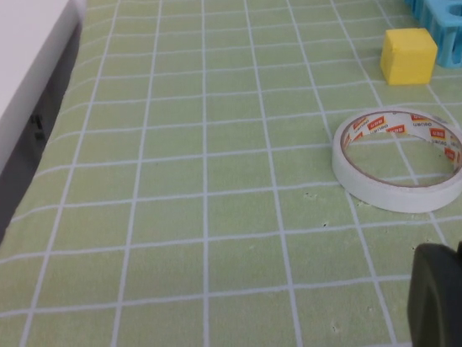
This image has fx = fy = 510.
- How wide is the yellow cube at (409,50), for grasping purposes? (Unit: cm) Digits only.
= 4.8
